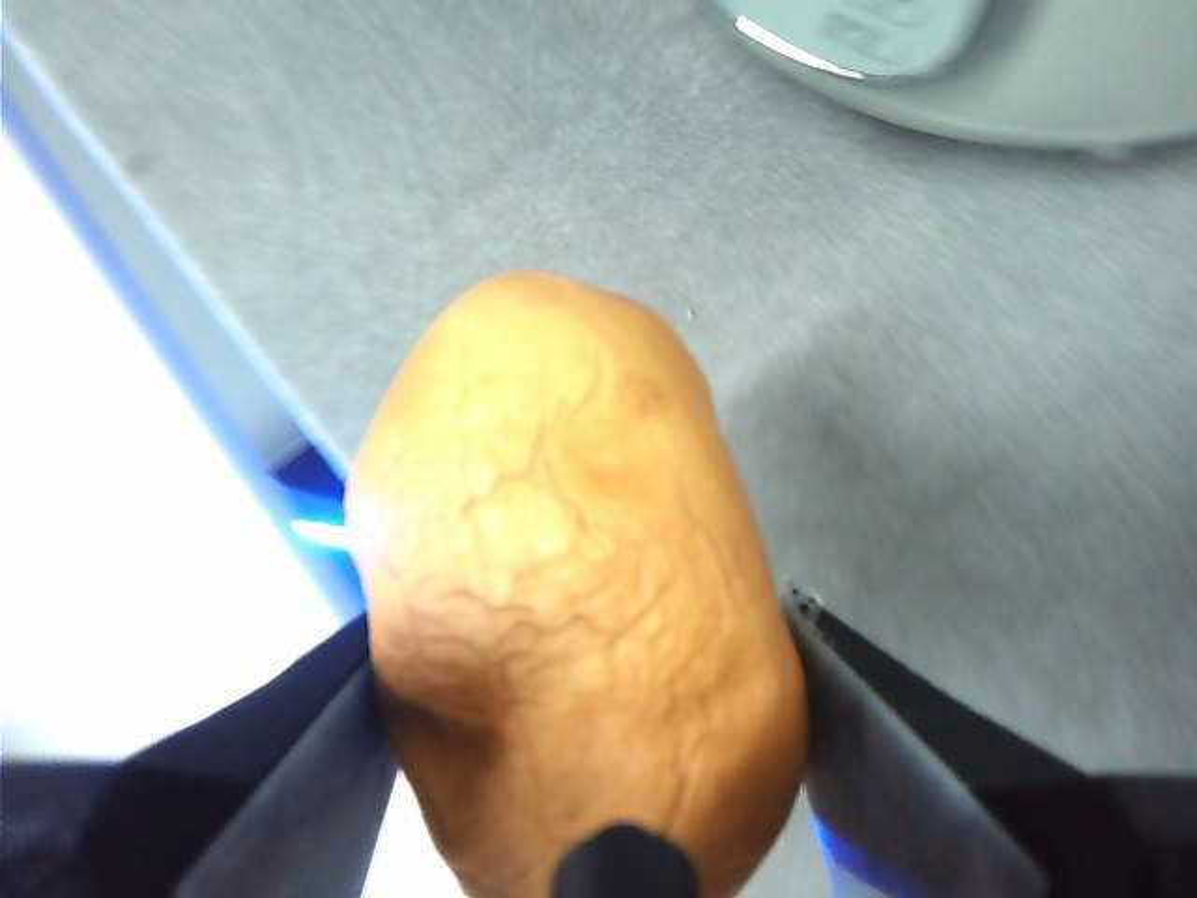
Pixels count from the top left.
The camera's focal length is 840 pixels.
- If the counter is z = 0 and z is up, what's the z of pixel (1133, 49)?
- 6.9cm
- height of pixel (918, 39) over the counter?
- 7.4cm
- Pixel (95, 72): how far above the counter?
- 0.0cm
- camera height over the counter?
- 23.9cm
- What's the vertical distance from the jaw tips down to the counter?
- 10.5cm
